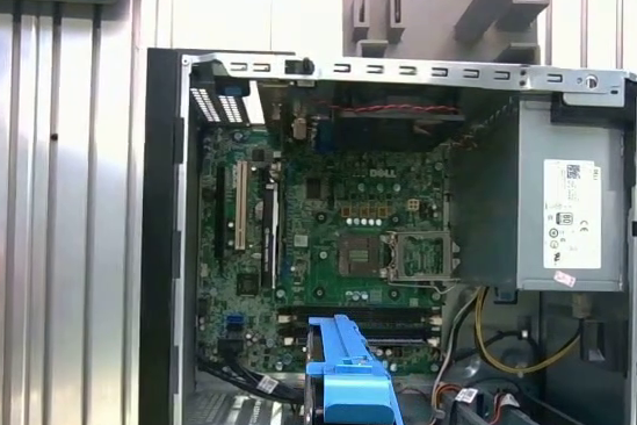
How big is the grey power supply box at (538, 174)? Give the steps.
True size ≈ 13.6 cm
Edges: (535, 290), (540, 100)
Size in pixels = √((540 - 535)² + (290 - 100)²) = 190 px
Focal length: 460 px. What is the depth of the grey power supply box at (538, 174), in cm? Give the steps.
Distance from the camera = focal length × true size / size in pixels = 460 × 13.6 / 190 = 32.9 cm
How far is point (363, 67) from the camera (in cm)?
30.7
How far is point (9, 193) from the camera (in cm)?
46.6
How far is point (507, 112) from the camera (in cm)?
34.6
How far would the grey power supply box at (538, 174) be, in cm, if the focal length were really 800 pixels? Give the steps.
Distance from the camera = focal length × true size / size in pixels = 800 × 13.6 / 190 = 57.3 cm
